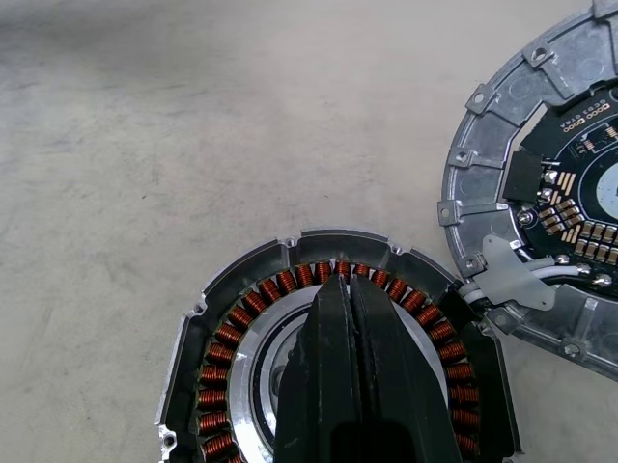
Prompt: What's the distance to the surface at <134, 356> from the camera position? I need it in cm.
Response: 11.9 centimetres

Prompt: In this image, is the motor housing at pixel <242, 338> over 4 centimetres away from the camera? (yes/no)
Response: yes

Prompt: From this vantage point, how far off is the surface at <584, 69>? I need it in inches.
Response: 3.6 inches

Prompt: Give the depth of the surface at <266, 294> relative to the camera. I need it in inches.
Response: 4.2 inches

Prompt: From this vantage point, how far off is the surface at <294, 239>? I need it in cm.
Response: 11.3 centimetres

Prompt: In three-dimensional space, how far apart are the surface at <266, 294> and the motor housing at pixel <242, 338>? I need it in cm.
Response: 1.4 centimetres

